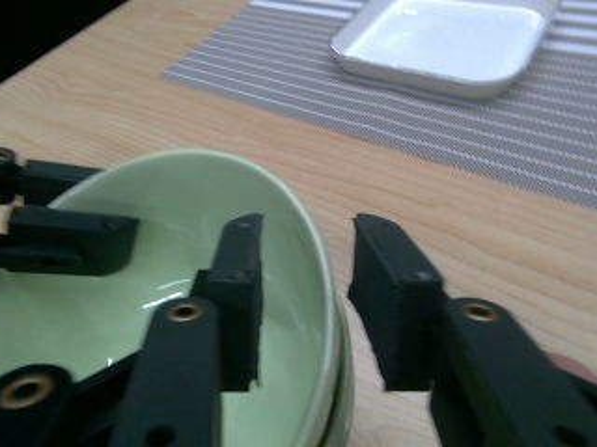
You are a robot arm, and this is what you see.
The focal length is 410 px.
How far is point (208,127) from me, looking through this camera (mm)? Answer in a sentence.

From the lens, point (208,127) is about 325 millimetres away.

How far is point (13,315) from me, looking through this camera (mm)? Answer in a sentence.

From the lens, point (13,315) is about 114 millimetres away.

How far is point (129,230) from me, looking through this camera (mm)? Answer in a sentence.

From the lens, point (129,230) is about 124 millimetres away.

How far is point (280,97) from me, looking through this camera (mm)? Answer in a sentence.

From the lens, point (280,97) is about 335 millimetres away.

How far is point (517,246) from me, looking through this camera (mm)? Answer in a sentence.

From the lens, point (517,246) is about 224 millimetres away.

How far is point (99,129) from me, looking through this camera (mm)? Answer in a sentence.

From the lens, point (99,129) is about 346 millimetres away.

